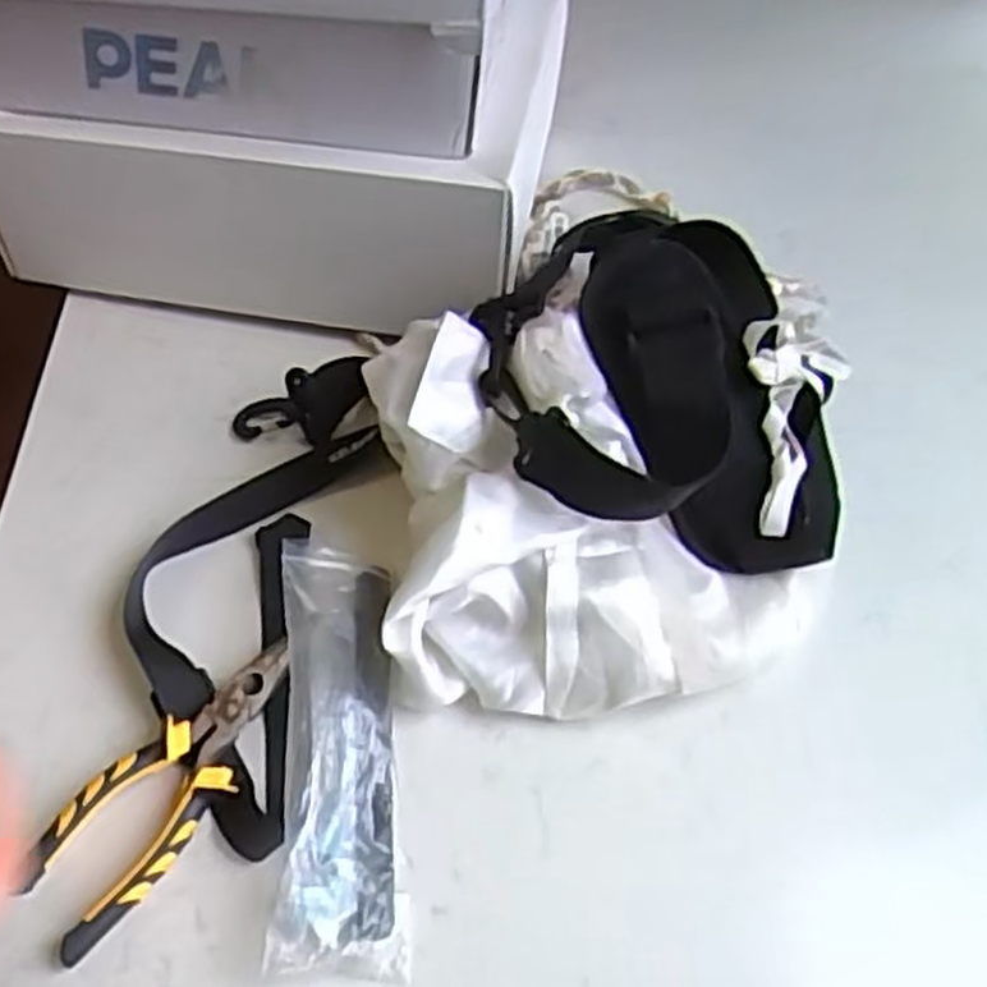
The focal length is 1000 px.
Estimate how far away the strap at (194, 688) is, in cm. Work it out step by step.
Opposite edges: (355, 356), (235, 854)
Actual size across the line of sight ≈ 28.4 cm
Size in the image = √((355 - 235)² + (854 - 356)²) = 512 px
Distance from the camera = focal length × actual size / size in the image = 1000 × 28.4 / 512 = 55.5 cm
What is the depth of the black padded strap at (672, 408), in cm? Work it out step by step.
Opposite edges: (480, 391), (830, 391)
Actual size across the line of sight ≈ 18.4 cm
Size in the image = 830 - 480 = 350 px
Distance from the camera = focal length × actual size / size in the image = 1000 × 18.4 / 350 = 52.6 cm
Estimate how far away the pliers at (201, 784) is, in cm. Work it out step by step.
Opposite edges: (28, 893), (281, 640)
Actual size across the line of sight ≈ 17.6 cm
Size in the image = √((281 - 28)² + (893 - 640)²) = 358 px
Distance from the camera = focal length × actual size / size in the image = 1000 × 17.6 / 358 = 49.2 cm
